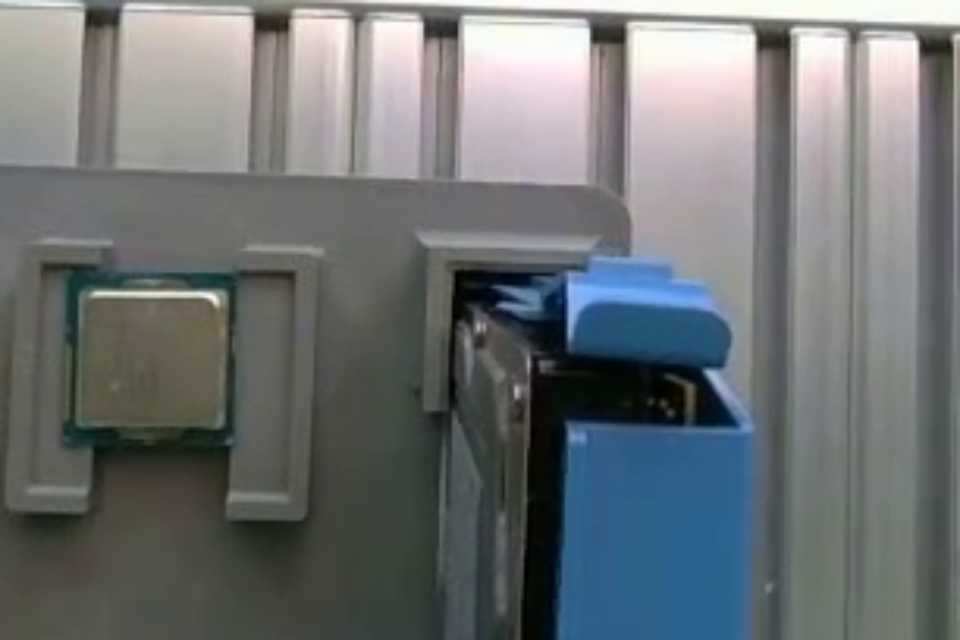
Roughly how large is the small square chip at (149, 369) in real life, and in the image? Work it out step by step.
True span ~ 3.5 cm
Edge pixels: (148, 442), (152, 276)
Span in pixels = sqrt((152 - 148)**2 + (442 - 276)**2) = 166 px
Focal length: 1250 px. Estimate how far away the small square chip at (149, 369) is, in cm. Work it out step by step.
Depth = focal length * true span / span in pixels = 1250 * 3.5 / 166 = 26.4 cm
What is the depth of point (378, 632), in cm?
27.6
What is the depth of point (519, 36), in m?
0.293
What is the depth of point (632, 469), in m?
0.132
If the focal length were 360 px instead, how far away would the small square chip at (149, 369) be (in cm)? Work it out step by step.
Depth = focal length * true span / span in pixels = 360 * 3.5 / 166 = 7.6 cm
